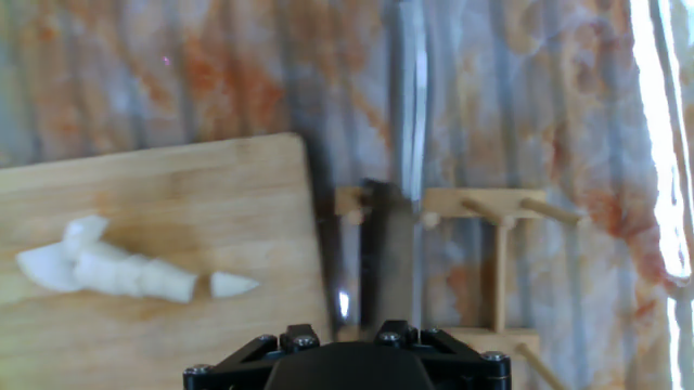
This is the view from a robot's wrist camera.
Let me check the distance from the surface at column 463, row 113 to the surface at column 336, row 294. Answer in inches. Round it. 7 inches.
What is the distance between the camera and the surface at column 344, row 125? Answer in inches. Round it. 15 inches.
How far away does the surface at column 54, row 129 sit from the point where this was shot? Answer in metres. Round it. 0.38 metres.
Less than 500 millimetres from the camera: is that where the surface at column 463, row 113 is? Yes.
